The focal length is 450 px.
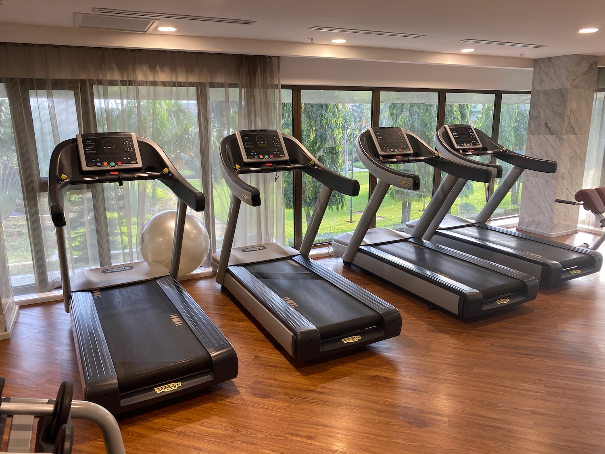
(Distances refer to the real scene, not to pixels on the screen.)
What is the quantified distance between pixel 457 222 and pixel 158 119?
364 cm

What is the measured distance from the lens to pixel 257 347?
10.8ft

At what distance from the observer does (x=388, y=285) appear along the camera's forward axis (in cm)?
442

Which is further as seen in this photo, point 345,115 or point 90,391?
point 345,115

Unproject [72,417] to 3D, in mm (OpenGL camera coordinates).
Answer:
(-691, -573, -1351)

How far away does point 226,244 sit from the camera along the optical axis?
13.4ft

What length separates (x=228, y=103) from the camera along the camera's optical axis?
4551 mm

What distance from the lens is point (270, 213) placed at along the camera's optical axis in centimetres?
500

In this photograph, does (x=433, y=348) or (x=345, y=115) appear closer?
(x=433, y=348)

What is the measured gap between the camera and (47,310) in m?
3.90

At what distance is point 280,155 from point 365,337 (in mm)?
1843

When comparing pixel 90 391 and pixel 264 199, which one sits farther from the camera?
pixel 264 199

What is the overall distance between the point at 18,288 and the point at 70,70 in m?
2.02

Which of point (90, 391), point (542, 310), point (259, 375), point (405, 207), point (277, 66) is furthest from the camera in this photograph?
point (405, 207)

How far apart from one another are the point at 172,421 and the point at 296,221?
10.5ft

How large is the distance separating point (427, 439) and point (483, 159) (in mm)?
5305

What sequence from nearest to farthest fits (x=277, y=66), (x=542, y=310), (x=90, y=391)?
1. (x=90, y=391)
2. (x=542, y=310)
3. (x=277, y=66)

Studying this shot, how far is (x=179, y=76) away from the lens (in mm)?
4332

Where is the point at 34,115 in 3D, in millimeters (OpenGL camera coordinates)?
(-2299, 958, -3857)

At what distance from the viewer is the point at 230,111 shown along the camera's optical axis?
4621mm

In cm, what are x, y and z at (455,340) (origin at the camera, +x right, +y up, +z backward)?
(114, -85, -337)

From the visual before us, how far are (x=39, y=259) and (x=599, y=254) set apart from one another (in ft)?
17.6

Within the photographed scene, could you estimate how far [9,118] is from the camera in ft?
12.5
